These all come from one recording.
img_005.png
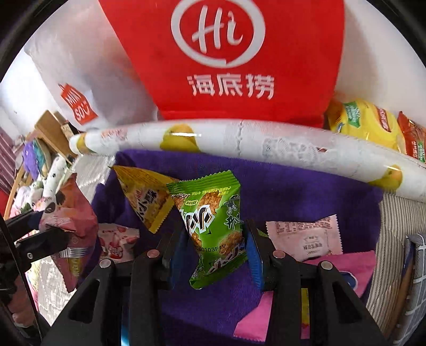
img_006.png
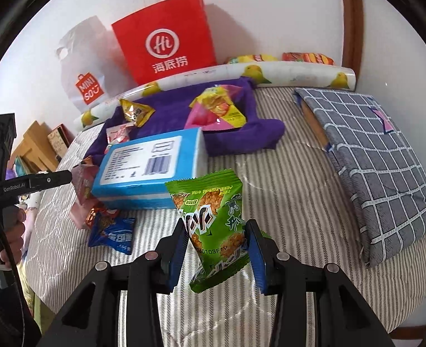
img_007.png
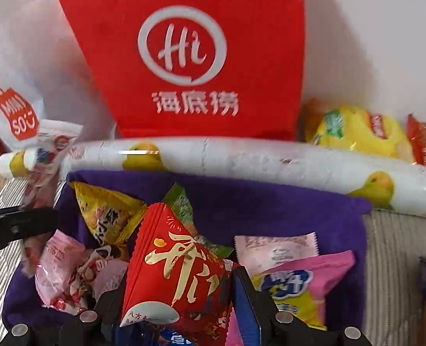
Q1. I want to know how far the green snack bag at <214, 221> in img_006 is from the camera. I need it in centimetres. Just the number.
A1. 9.3

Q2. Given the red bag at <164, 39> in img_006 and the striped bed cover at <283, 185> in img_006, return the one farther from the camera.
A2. red bag

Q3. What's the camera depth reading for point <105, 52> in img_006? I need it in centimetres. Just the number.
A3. 31.4

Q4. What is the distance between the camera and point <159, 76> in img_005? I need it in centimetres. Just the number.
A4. 15.8

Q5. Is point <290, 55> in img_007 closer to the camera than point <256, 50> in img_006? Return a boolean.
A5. true

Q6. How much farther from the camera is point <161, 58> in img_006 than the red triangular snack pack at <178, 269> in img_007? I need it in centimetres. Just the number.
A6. 27.1

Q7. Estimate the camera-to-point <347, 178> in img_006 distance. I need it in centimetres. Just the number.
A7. 16.8

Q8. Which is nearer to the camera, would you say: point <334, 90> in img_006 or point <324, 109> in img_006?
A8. point <324, 109> in img_006

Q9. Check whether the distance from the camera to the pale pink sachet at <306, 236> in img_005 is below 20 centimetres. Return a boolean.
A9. true

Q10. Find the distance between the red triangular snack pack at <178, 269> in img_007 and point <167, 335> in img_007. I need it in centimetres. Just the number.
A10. 11.4

